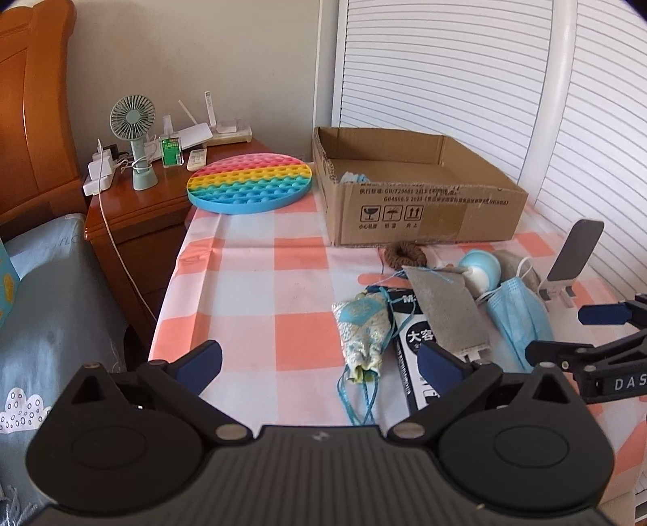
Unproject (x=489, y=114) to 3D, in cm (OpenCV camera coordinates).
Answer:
(37.5, -34.8, 52.2)

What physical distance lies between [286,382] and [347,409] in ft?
0.160

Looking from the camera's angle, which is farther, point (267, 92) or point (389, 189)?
point (267, 92)

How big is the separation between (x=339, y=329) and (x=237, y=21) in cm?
95.8

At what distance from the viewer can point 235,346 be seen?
230mm

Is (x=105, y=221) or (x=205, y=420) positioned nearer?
(x=205, y=420)

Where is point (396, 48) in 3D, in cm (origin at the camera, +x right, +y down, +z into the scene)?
(21.6, -62.6, 65.1)

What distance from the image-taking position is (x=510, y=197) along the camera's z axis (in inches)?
11.99

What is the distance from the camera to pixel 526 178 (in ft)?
1.548

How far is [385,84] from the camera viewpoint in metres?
0.749

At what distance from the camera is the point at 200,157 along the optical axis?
640 mm

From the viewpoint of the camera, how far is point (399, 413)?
19.0 centimetres

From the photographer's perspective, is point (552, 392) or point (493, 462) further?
point (552, 392)

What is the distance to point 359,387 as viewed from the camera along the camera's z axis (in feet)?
0.679

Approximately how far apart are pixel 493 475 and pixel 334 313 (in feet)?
0.704

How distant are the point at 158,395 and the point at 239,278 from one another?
0.720 feet

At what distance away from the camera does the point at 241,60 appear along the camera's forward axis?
0.753m

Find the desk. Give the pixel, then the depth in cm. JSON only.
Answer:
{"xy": [259, 283], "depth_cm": 28.4}
